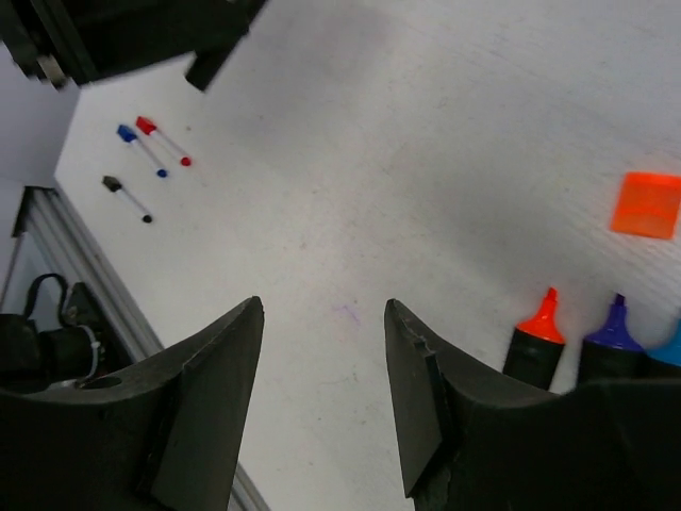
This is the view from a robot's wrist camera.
The depth of the spot at (x=426, y=183) is 28.4 cm.
The distance from the camera to the spot at (x=587, y=269) is 22.9 cm.
Between the spot at (x=422, y=154) and the spot at (x=319, y=404), the one more in the foreground is the spot at (x=422, y=154).
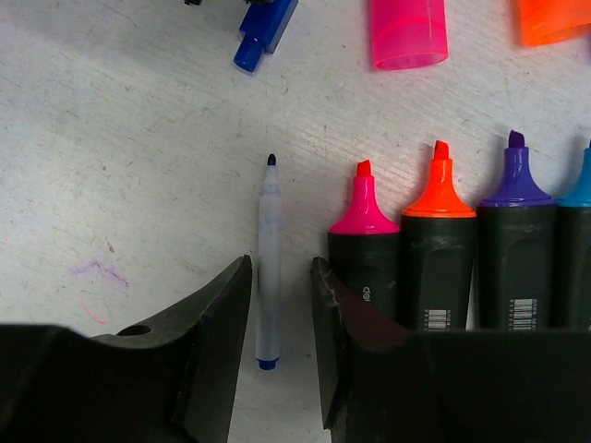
The depth of the spot at (x=342, y=15) is 13.9 cm.
The distance from the camera to the spot at (x=452, y=241) is 13.0 cm.
Between the spot at (x=461, y=89) and the spot at (x=355, y=317), the one more in the foreground is the spot at (x=355, y=317).
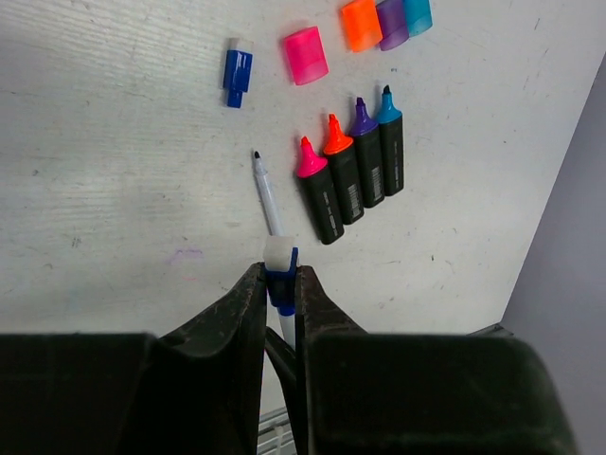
The depth of the spot at (x=539, y=238) is 63.5 cm.
The distance from the camera to the spot at (x=478, y=284) is 55.1 cm.
Between the spot at (x=118, y=313) and the spot at (x=504, y=215), the one more in the foreground is the spot at (x=118, y=313).
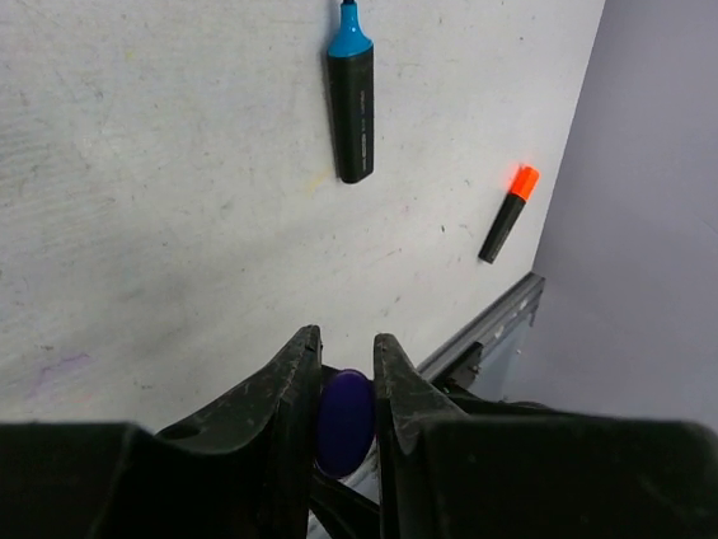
The depth of the spot at (x=159, y=68) is 19.1 cm.
The distance from the camera to the spot at (x=216, y=0) is 19.9 cm.
Between the spot at (x=235, y=354) and the spot at (x=258, y=28), the one more in the foreground is the spot at (x=258, y=28).
